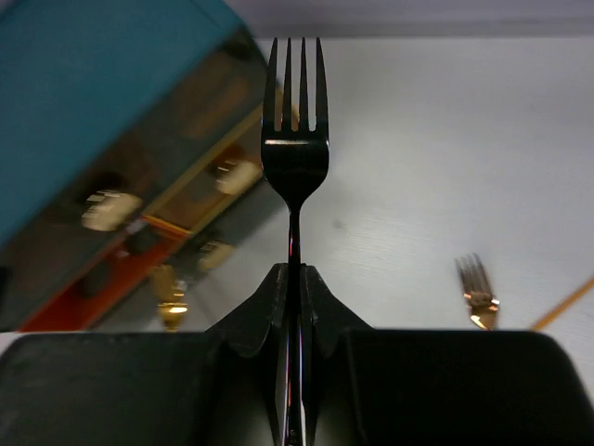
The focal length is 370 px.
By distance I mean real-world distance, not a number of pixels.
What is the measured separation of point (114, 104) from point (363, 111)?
0.292 m

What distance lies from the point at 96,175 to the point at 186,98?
3.30 inches

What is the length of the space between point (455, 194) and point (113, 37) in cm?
34.4

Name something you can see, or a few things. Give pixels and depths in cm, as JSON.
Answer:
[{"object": "black fork", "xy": [296, 159], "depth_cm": 12.9}]

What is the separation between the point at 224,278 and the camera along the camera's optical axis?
445 millimetres

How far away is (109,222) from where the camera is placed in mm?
276

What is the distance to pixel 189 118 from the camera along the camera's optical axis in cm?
27.2

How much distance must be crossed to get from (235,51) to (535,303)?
0.339 m

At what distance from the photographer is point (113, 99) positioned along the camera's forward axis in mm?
252

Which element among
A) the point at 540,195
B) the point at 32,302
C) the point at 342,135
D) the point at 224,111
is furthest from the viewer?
the point at 342,135

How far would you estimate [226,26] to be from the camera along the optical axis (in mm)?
242

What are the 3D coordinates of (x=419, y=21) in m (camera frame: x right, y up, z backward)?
(0.163, 0.259, -0.470)

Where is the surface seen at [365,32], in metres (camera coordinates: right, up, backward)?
(0.096, 0.254, -0.487)

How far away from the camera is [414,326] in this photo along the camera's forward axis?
361 millimetres

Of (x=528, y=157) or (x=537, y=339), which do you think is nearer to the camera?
(x=537, y=339)

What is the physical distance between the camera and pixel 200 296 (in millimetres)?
448

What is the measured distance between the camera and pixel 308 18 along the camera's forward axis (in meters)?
0.515

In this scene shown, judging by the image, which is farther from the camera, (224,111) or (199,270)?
(199,270)
